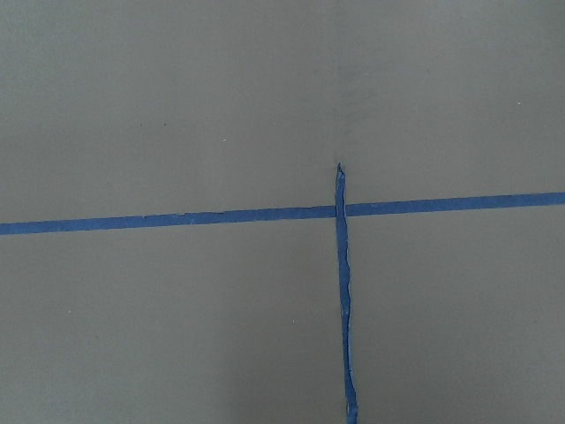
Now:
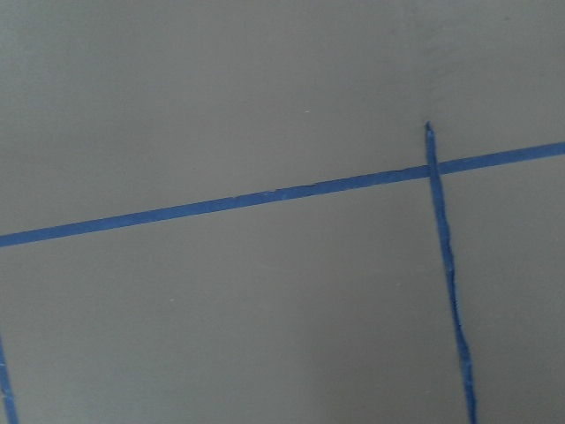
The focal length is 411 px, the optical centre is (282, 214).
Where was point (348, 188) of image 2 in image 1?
[255, 220]
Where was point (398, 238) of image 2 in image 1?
[299, 275]
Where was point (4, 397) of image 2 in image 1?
out of view
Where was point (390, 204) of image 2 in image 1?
[295, 240]
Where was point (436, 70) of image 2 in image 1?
[353, 113]
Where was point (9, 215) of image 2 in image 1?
out of view
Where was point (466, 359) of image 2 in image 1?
[355, 405]
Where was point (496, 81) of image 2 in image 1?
[410, 131]
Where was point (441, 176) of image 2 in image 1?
[348, 218]
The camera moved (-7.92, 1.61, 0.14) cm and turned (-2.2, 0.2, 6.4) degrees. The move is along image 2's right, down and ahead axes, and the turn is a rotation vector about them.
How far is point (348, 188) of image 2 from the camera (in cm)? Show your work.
In image 1: (255, 220)
Lens distortion: small
With the camera's turn undone = (255, 220) rotated by (2.2, -0.2, -6.4) degrees = (254, 207)
Parallax in x = 254 − 348 = -94 px
Pixels from centre = 254 − 282 = -28 px
Depth = (focal length × move right − pixels from centre × move ahead) / parallax = (411 × (-7.92) − (-28) × 0.14) / (-94) = (-3255.12 − (-3.92)) / (-94) = -3251.2 / (-94) = 34.6 cm
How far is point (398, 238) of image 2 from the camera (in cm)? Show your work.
In image 1: (299, 275)
Lens distortion: small
With the camera's turn undone = (299, 275) rotated by (2.2, -0.2, -6.4) degrees = (303, 257)
Parallax in x = 303 − 398 = -95 px
Pixels from centre = 303 − 282 = 21 px
Depth = (focal length × move right − pixels from centre × move ahead) / parallax = (411 × (-7.92) − 21 × 0.14) / (-95) = (-3255.12 − 2.94) / (-95) = -3258.06 / (-95) = 34.3 cm
